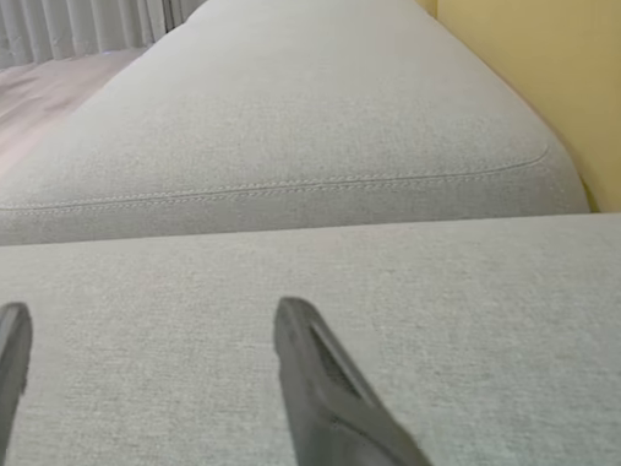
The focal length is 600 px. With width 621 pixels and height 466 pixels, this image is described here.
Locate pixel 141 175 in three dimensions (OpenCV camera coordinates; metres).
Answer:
(-0.153, -0.054, 0.543)

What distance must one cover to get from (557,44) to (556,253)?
42.1 cm

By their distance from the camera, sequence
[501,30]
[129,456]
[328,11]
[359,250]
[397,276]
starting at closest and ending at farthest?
[129,456] → [397,276] → [359,250] → [501,30] → [328,11]

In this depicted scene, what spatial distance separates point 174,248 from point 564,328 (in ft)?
0.646

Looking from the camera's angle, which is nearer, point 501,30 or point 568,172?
point 568,172

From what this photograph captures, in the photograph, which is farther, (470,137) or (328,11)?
(328,11)

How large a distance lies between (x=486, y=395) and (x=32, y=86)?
10.481 feet

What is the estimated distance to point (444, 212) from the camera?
1.708 feet

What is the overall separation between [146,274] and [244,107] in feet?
1.147

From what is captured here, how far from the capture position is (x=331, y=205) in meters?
0.521

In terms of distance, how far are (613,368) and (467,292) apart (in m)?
0.062

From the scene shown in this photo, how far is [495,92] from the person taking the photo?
0.663 metres

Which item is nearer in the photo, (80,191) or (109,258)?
(109,258)

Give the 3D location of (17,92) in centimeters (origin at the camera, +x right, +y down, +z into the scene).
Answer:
(-143.2, -71.6, 279.7)

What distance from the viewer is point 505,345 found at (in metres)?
0.235

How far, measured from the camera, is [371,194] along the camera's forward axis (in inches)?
20.57

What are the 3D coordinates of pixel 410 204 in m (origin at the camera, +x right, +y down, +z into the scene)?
(0.076, -0.022, 0.521)

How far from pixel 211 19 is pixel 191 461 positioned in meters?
1.294

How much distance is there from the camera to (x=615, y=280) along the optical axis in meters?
0.277

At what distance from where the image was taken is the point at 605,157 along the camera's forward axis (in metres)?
0.563

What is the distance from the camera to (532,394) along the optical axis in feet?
0.686

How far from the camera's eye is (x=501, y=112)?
23.76 inches

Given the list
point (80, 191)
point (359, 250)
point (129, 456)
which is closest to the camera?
point (129, 456)
